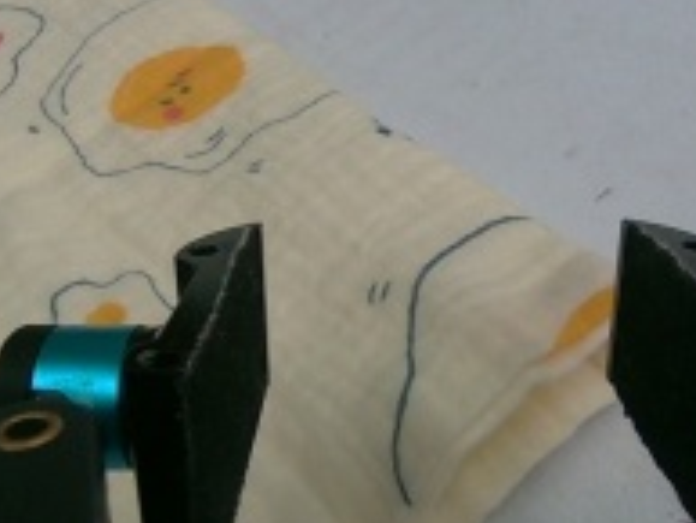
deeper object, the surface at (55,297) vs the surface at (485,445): the surface at (55,297)
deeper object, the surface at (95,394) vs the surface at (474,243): the surface at (474,243)
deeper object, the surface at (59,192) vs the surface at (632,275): the surface at (59,192)
